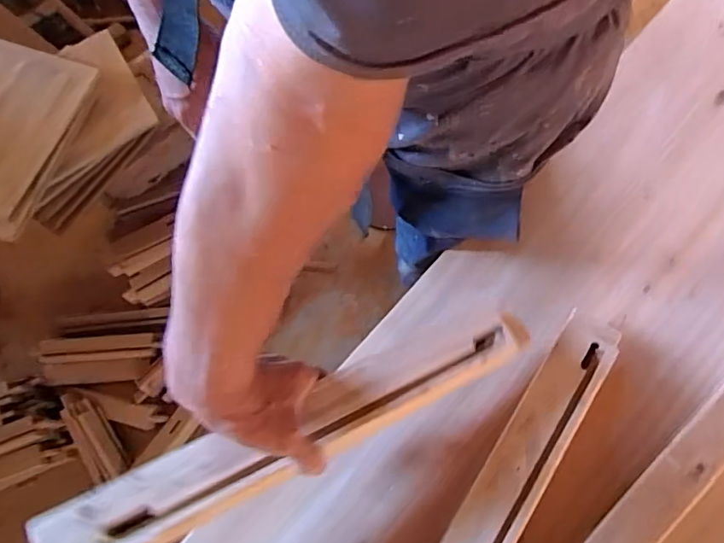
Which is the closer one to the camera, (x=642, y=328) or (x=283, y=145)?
(x=283, y=145)

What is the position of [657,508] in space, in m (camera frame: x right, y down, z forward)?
(0.287, 0.230, 0.467)

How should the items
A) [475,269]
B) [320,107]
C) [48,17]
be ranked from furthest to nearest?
[48,17] > [475,269] > [320,107]

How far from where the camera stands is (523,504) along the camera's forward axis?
1.528ft

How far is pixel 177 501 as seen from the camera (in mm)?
429

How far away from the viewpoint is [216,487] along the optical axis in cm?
43.0

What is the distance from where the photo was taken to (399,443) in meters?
0.554

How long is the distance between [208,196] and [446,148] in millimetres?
235

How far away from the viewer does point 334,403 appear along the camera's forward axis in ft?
1.493

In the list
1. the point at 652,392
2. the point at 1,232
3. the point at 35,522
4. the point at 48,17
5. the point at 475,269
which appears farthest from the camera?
the point at 48,17

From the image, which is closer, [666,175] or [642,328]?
[642,328]

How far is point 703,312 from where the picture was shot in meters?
0.556

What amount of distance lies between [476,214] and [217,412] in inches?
11.73

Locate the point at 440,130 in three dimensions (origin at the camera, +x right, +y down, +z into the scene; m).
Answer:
(0.066, -0.114, 0.433)

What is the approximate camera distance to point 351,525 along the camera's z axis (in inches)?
21.31

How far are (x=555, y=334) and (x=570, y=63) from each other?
0.982 ft

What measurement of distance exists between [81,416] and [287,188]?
3.818ft

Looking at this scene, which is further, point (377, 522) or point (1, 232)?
point (1, 232)

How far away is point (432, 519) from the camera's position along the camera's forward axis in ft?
1.731

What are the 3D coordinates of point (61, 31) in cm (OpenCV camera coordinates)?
(-82.2, -65.7, 159.7)

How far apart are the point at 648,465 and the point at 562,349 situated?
146mm

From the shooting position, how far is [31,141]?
1.013 m

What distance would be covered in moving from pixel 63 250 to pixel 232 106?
1.290 meters
